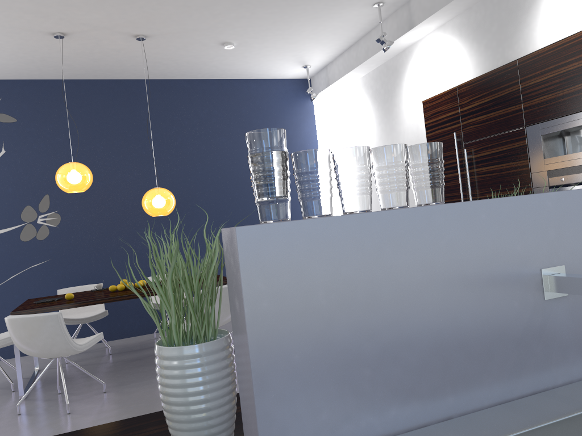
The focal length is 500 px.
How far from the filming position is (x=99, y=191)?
6710 millimetres

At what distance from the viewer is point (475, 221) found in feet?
3.16

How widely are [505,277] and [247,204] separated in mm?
6535

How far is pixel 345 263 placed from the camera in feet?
2.83

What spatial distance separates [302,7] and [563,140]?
112 inches

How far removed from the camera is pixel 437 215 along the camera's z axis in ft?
3.06

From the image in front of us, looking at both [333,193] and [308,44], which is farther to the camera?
[333,193]

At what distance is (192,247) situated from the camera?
7.11m

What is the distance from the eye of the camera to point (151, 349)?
19.4 feet

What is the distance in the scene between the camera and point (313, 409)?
829mm

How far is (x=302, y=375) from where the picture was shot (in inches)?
32.5

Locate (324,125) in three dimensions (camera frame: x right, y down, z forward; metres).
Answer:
(0.55, -1.51, 8.26)

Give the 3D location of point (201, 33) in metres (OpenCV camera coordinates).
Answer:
(-1.00, -2.05, 5.62)

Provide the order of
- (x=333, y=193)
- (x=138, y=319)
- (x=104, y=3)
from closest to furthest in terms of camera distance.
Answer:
(x=104, y=3), (x=138, y=319), (x=333, y=193)

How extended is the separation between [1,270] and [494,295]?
6652mm

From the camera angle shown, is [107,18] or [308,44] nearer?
[107,18]

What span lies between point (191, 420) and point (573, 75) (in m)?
4.11

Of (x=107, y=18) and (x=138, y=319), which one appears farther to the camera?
(x=138, y=319)

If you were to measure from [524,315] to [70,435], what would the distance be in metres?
1.05

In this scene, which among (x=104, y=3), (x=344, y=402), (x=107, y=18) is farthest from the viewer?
(x=107, y=18)

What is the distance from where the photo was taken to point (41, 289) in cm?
641

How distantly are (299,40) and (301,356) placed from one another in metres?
5.86

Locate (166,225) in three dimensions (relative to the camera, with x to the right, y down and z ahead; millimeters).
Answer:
(-1725, 99, 7001)
